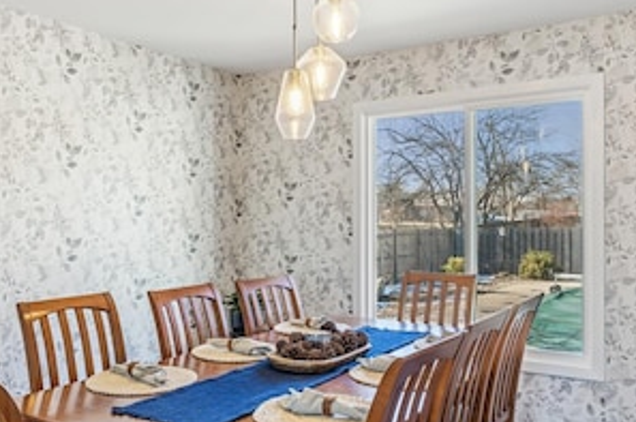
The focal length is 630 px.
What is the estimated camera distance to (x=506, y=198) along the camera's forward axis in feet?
13.0

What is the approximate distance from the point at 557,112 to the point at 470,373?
7.34ft

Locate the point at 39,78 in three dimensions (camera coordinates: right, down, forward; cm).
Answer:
(-152, -72, 337)

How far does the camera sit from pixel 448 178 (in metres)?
4.18

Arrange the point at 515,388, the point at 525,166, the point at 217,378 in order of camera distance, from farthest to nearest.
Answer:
the point at 525,166 → the point at 515,388 → the point at 217,378

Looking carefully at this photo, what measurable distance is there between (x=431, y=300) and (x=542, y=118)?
1286mm

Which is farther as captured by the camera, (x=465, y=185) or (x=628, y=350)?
(x=465, y=185)

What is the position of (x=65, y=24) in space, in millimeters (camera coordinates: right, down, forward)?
(-1430, -1045, 3503)

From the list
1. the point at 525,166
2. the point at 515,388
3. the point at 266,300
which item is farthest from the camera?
the point at 525,166

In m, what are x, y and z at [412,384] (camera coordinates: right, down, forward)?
(0.22, 0.42, 1.55)

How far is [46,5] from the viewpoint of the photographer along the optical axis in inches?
126

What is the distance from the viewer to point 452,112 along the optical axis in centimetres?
413

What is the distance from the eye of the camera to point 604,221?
355 cm

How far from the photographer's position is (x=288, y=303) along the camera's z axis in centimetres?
349

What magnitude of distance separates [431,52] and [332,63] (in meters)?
1.81

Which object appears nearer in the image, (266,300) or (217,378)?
(217,378)

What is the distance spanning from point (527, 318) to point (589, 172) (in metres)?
1.33

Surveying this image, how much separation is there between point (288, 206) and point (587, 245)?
199 centimetres

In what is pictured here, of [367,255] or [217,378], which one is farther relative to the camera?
[367,255]

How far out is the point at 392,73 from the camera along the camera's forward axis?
166 inches

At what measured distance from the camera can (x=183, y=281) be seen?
14.3 ft

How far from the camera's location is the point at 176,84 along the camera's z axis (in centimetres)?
431

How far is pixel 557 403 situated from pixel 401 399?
2.46 m
